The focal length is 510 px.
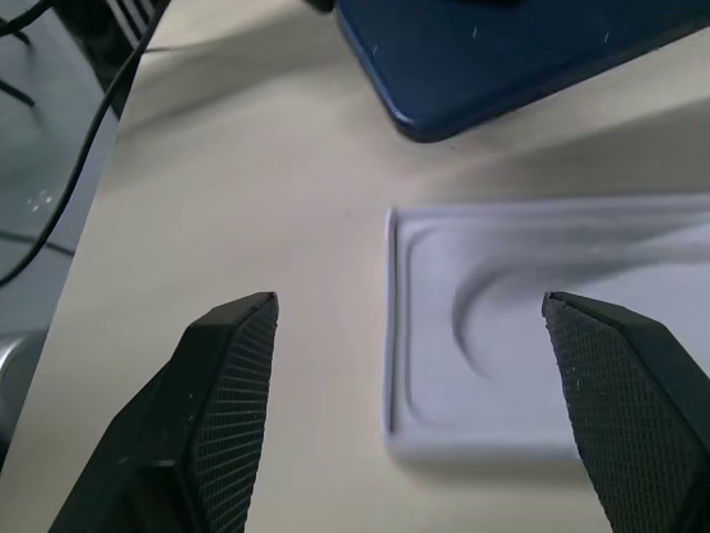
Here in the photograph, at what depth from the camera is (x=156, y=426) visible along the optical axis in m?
0.061

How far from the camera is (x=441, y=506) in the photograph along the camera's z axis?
141 millimetres

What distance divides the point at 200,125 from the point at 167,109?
32 mm

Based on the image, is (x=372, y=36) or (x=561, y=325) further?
(x=372, y=36)

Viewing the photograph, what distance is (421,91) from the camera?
5.59 inches

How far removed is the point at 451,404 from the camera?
0.517 ft

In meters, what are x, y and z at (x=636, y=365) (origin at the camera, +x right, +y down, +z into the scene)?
(0.039, 0.014, 0.069)

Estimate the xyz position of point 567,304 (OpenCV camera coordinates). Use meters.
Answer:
(0.041, 0.007, 0.096)

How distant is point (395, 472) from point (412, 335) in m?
0.046

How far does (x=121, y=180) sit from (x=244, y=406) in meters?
0.229

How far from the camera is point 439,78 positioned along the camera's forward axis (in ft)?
0.469

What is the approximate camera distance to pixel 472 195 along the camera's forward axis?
213mm

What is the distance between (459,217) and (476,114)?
0.066 metres

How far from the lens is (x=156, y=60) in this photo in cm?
33.1

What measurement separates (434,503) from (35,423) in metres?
0.156

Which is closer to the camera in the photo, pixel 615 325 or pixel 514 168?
pixel 615 325

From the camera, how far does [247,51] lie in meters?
0.316

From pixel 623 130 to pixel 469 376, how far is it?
5.53 inches

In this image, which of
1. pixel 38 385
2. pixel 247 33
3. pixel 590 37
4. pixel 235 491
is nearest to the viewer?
pixel 235 491

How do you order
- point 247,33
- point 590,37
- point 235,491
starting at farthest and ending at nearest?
point 247,33, point 590,37, point 235,491

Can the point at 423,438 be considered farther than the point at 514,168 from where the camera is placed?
No

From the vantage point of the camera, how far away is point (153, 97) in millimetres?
308

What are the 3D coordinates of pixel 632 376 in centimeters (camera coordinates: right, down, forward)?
(3.9, 1.6, 6.9)
